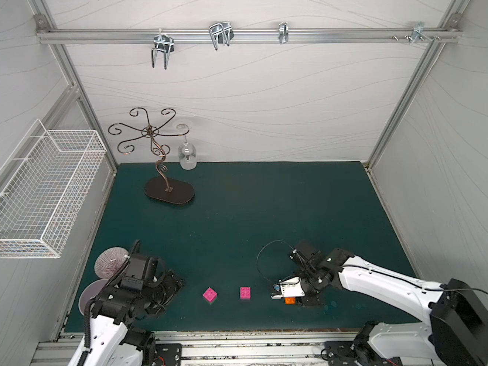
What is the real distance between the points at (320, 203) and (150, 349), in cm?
79.5
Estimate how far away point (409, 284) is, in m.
0.494
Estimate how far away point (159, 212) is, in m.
1.110
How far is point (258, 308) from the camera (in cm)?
83.6
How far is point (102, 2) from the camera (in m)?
0.767
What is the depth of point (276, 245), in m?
0.702
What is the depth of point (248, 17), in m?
0.807
